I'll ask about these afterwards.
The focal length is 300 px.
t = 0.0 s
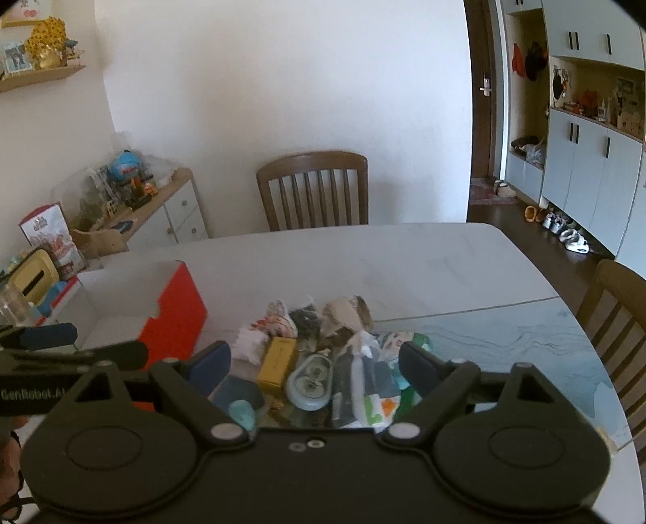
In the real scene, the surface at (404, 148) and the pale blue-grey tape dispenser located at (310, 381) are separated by 45.2 inches, point to point.
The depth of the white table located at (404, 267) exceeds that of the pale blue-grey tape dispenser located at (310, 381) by 7.5 inches.
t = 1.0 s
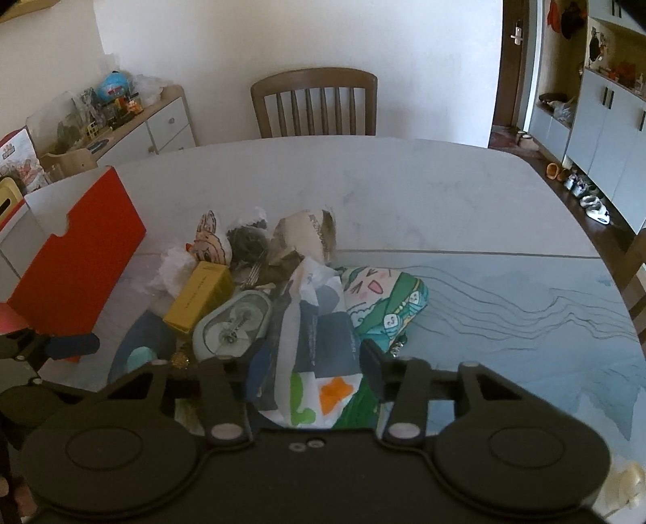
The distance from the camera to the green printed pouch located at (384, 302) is 8.2 inches.
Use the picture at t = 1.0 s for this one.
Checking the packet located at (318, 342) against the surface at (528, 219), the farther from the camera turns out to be the surface at (528, 219).
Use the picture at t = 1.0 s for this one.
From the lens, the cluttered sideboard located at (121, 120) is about 30.1 inches away.
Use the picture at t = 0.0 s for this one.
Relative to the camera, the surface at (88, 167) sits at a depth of 36.0 inches.
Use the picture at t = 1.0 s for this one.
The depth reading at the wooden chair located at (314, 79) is 35.3 inches.
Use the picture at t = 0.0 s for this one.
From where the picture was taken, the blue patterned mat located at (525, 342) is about 13.4 inches away.
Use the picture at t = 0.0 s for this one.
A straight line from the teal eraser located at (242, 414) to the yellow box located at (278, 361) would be 3.1 inches long.
